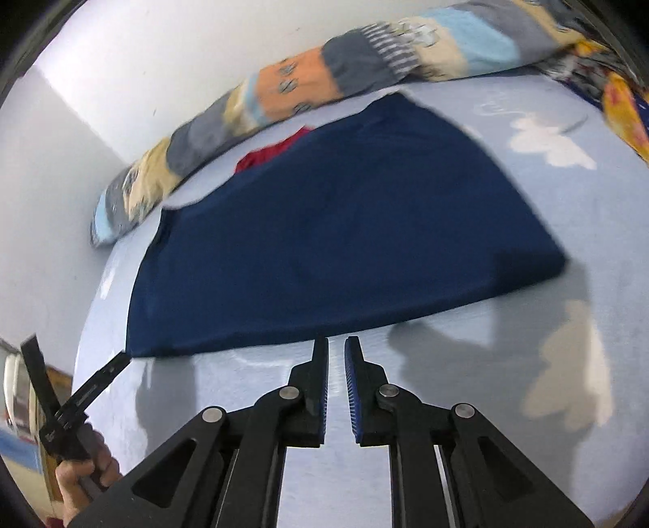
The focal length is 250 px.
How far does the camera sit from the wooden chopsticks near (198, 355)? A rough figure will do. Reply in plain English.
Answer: I don't see the wooden chopsticks anywhere in the frame.
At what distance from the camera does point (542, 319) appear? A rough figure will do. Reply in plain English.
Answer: Roughly 115 millimeters from the viewpoint.
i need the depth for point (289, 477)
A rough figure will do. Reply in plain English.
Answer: Looks like 127 millimeters.
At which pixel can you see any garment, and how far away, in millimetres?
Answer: (345, 228), 206 millimeters
